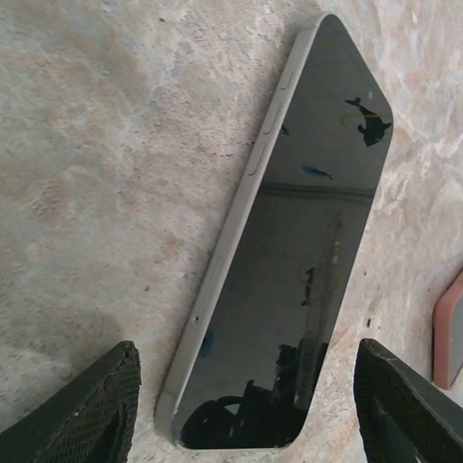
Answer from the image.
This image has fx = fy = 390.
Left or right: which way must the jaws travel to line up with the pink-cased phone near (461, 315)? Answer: right
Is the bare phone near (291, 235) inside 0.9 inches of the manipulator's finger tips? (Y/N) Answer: N
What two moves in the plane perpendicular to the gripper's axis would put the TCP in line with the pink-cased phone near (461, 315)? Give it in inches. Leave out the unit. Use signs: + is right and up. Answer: 6.6, -4.9
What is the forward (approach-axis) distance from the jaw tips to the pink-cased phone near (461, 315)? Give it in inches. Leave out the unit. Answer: 6.5
